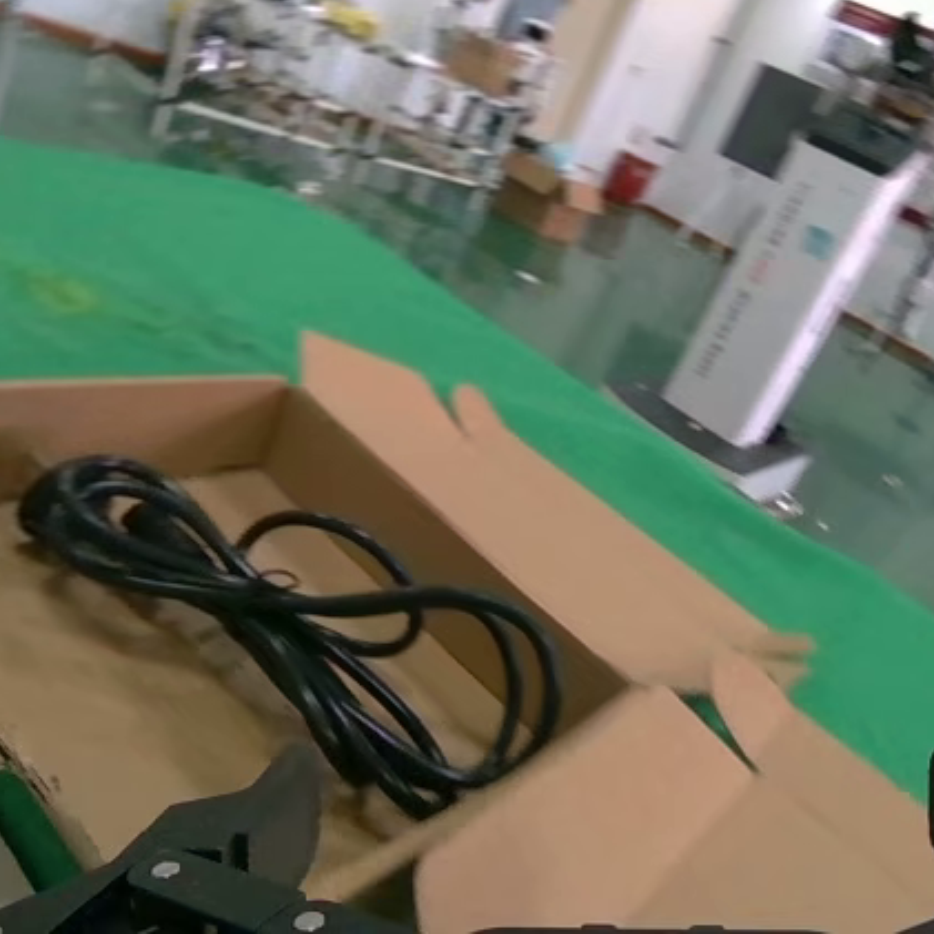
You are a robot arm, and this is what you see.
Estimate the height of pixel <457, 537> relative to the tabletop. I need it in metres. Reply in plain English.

Relative to the tabletop, the height of pixel <457, 537> is 0.043 m.

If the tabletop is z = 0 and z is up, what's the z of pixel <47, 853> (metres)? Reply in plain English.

Relative to the tabletop, the height of pixel <47, 853> is 0.000 m.

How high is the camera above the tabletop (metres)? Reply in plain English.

The camera is 0.241 m above the tabletop.

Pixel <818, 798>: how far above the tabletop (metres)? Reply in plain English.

Relative to the tabletop, the height of pixel <818, 798> is 0.050 m.

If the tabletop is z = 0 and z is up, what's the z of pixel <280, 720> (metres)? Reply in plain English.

Relative to the tabletop, the height of pixel <280, 720> is 0.000 m.

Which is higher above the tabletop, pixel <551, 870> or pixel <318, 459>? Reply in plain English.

Of pixel <551, 870> and pixel <318, 459>, pixel <551, 870> is higher.

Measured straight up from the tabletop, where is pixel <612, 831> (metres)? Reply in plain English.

Pixel <612, 831> is 0.054 m above the tabletop.

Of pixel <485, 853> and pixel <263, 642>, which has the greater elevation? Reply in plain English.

Of pixel <485, 853> and pixel <263, 642>, pixel <485, 853> is higher.

